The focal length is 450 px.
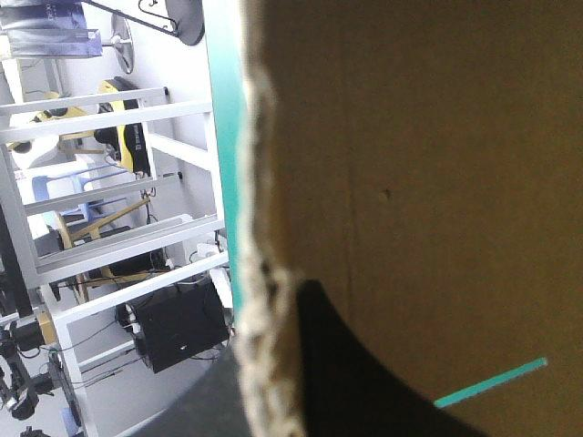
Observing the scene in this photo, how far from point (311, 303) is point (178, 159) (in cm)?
335.2

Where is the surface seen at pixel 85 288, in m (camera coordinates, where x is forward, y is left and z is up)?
(3.409, 1.522, -0.692)

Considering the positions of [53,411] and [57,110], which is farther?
[57,110]

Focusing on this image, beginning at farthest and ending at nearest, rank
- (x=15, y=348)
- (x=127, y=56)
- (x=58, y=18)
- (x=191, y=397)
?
(x=127, y=56)
(x=58, y=18)
(x=15, y=348)
(x=191, y=397)

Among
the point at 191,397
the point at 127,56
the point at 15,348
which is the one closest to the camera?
the point at 191,397

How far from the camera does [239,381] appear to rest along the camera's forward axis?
0.073 meters

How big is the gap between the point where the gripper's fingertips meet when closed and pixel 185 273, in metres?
2.272

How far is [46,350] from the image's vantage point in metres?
2.116

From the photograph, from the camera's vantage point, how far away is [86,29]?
2639 millimetres

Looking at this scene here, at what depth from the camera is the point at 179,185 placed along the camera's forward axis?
331.8cm

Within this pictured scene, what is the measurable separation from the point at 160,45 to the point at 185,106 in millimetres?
1235

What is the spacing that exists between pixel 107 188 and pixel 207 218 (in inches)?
53.09

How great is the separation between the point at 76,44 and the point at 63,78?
2.668 m

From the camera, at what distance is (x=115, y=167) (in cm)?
393.7

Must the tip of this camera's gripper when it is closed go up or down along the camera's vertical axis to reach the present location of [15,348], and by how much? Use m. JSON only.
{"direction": "down", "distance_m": 0.590}

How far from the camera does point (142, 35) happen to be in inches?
135.35

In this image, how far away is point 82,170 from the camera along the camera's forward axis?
3894 mm

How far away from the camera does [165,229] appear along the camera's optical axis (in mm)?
2471

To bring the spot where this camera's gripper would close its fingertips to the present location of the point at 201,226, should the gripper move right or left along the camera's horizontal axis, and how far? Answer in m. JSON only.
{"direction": "left", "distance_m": 0.458}

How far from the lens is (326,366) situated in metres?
0.077

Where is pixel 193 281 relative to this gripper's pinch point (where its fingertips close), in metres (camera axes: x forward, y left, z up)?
(2.333, 0.515, -0.435)

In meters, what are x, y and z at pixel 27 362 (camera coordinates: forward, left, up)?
(2.089, 1.194, -0.766)

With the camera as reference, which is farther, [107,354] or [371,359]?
[107,354]

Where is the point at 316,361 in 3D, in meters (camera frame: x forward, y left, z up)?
(0.079, -0.005, -0.029)

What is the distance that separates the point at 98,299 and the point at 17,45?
155.3 cm

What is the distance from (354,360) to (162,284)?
228.5cm

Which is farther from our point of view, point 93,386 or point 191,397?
point 93,386
